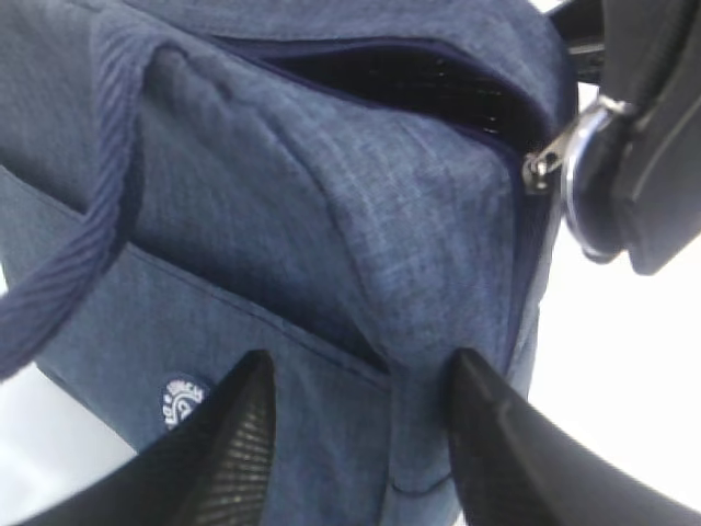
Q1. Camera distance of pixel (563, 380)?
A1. Around 284 millimeters.

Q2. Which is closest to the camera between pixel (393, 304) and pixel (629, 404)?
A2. Pixel (393, 304).

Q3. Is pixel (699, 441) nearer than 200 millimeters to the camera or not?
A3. No.

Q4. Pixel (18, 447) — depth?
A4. Around 243 millimeters.

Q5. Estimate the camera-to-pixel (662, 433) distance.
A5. Around 267 millimeters.

